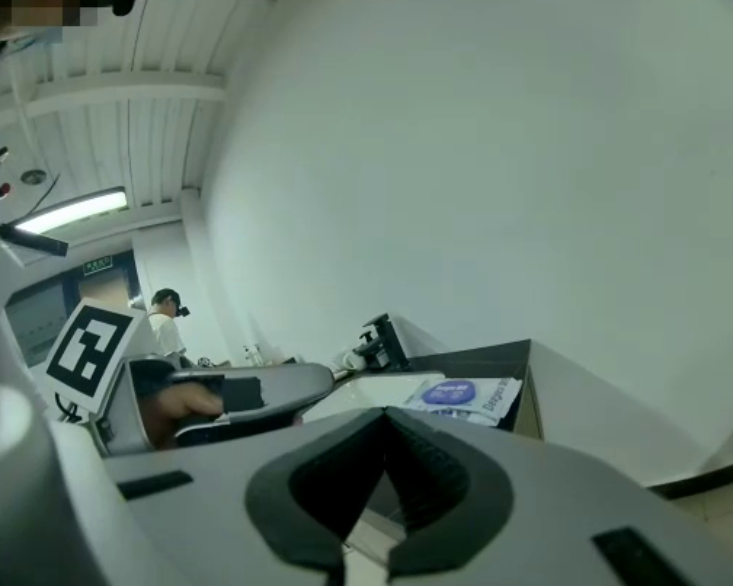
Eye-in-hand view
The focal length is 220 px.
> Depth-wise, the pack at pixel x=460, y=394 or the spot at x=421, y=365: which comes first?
Between the spot at x=421, y=365 and the pack at pixel x=460, y=394, the nearer to the camera turns out to be the pack at pixel x=460, y=394.
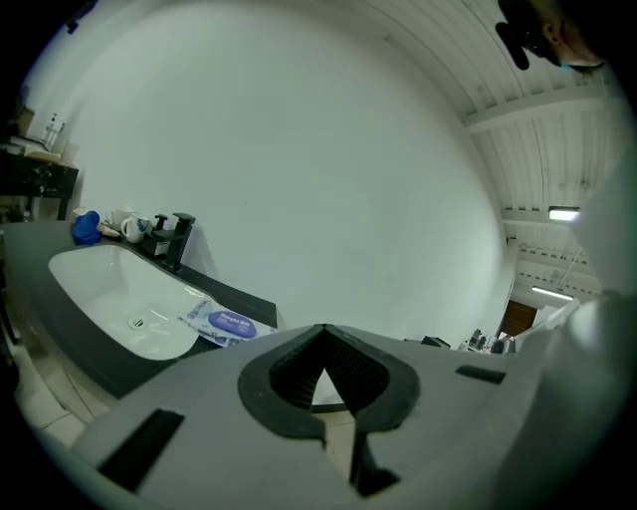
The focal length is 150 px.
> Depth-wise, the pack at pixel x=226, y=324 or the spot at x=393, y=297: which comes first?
Between the spot at x=393, y=297 and the pack at pixel x=226, y=324, the nearer to the camera turns out to be the pack at pixel x=226, y=324.
